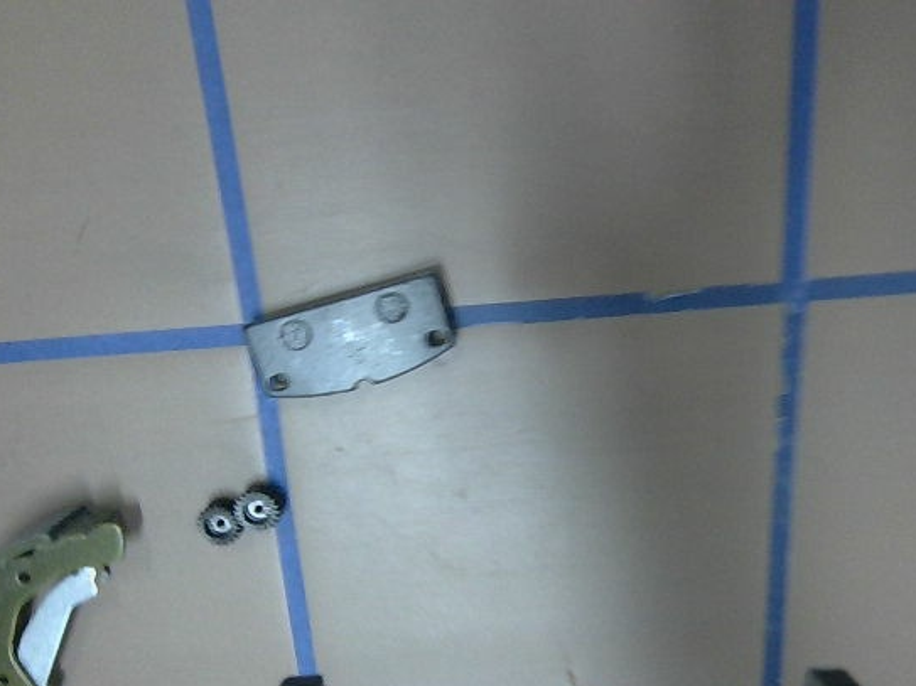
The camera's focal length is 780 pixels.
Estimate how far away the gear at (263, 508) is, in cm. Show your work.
Actual size ≈ 2.3 cm
Opposite edges: (233, 508), (282, 508)
Size in the image = 282 - 233 = 49 px
Distance from the camera = focal length * actual size / size in the image = 780 * 2.3 / 49 = 36.6 cm
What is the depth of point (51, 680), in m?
0.414
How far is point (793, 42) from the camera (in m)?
0.314
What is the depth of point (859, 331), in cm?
35.0
